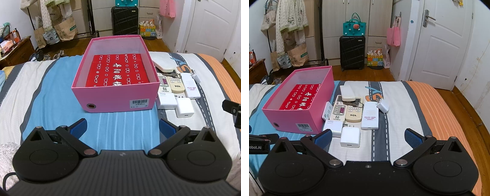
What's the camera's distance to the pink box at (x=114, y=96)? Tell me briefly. 10.4 inches or so.
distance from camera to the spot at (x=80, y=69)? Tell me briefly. About 12.1 inches.
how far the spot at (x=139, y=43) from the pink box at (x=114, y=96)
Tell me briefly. About 11.2 inches, straight-line.
